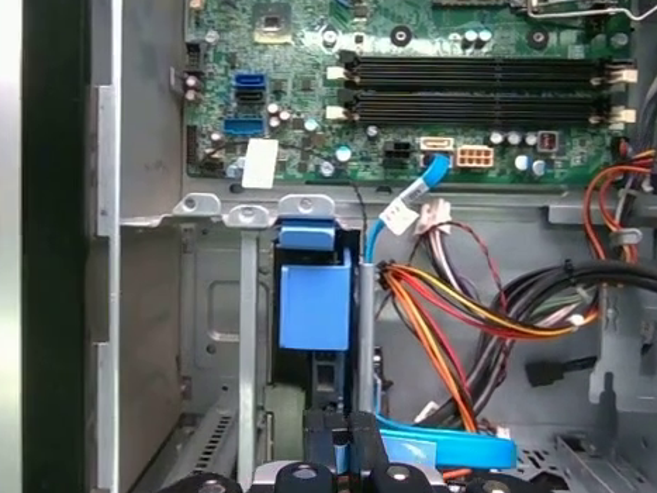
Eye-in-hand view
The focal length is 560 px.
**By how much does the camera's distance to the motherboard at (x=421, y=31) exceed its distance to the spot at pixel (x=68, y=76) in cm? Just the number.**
15.0

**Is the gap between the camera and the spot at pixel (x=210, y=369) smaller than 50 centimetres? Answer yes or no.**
yes

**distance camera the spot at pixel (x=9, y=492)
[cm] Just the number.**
34.7

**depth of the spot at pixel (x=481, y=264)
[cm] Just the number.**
32.2

